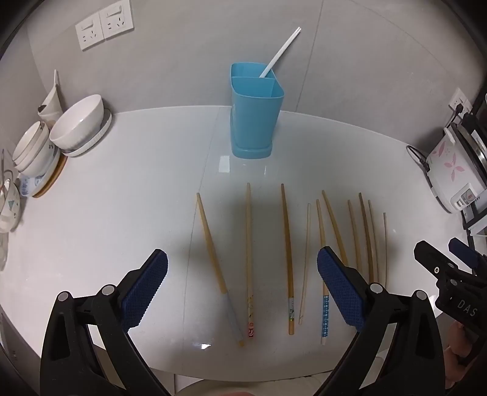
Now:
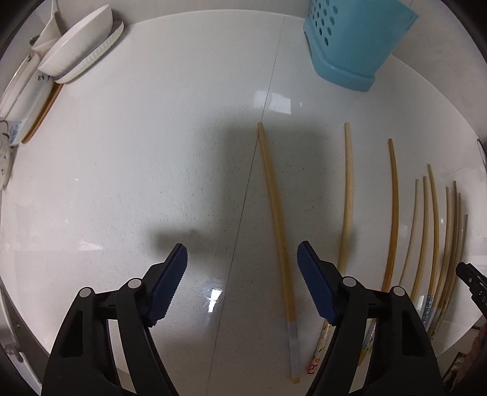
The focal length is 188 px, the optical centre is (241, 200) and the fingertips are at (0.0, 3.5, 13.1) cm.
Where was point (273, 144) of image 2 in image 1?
[206, 205]
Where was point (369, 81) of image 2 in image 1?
[267, 150]
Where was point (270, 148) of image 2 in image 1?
[204, 206]
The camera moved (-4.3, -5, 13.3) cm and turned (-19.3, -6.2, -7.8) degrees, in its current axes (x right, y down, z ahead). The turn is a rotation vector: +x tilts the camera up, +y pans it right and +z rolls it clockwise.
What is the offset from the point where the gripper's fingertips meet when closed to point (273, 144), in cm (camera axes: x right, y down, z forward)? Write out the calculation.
In image 1: (206, 205)
Lens distortion: too large to triangulate
Depth ~ 14.1 cm
Right of the camera = (x - centre x) * depth / focal length = (273 - 241) * 14.1 / 188 = 2.4 cm
Down from the camera = (y - centre y) * depth / focal length = (144 - 200) * 14.1 / 188 = -4.2 cm
Offset = (right, down, depth) - fingertips = (2.4, -4.2, 14.1) - (0.0, 3.5, 13.1) = (2.4, -7.7, 1.0) cm
Between the fingers? no
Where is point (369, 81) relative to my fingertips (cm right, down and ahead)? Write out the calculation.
In image 1: (267, 150)
Lens distortion: too large to triangulate
Depth ~ 13.7 cm
Right of the camera ~ 13.9 cm
Down from the camera ~ -12.9 cm
Offset = (right, down, depth) - fingertips = (13.9, -12.9, 13.7) - (0.0, 3.5, 13.1) = (13.9, -16.4, 0.6) cm
Between the fingers? no
